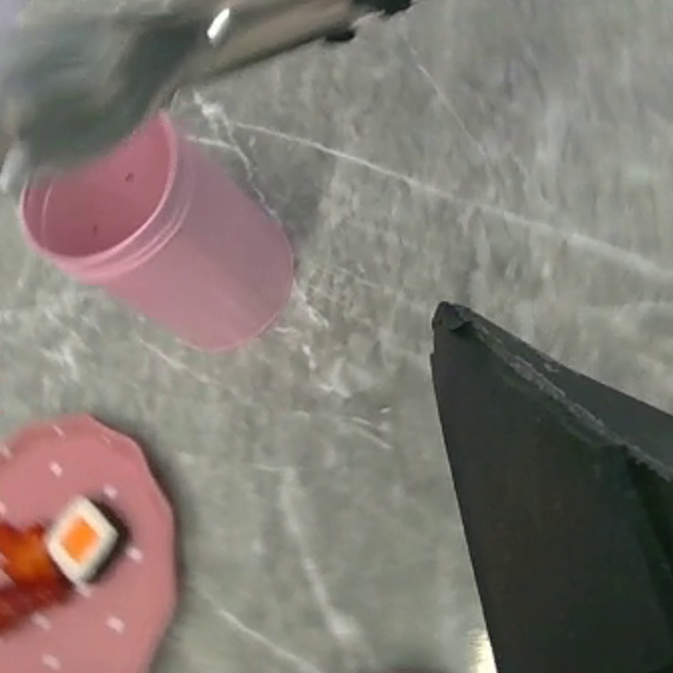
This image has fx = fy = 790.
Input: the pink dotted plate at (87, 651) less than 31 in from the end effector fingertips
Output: Yes
